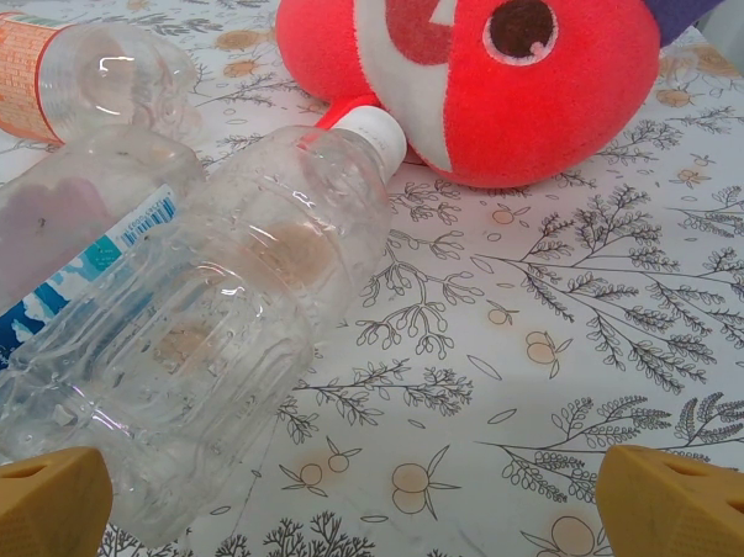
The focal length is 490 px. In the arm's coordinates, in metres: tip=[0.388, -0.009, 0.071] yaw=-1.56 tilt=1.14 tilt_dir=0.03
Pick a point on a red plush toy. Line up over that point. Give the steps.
Red plush toy: at (504, 91)
Where the gripper would land: (361, 540)
Error right in the image ≈ 0.053 m
Error up in the image ≈ 0.127 m
Image right, in the arm's axes = (cos(yaw), sin(yaw)) = (cos(-1.56), sin(-1.56)) = (0.011, -1.000)
Image up, in the arm's axes = (-sin(yaw), cos(yaw)) = (1.000, 0.011)
Move = error right × image right + error up × image up = 0.053 × (0.011, -1.000) + 0.127 × (1.000, 0.011) = (0.128, -0.052) m
Target = tip + move = (0.388, -0.009) + (0.128, -0.052) = (0.516, -0.061) m
Distance to move = √(0.128² + (-0.052)²) = 0.138 m
Lined up before the move (within 0.02 m)? 0.138 ≥ 0.02, so no
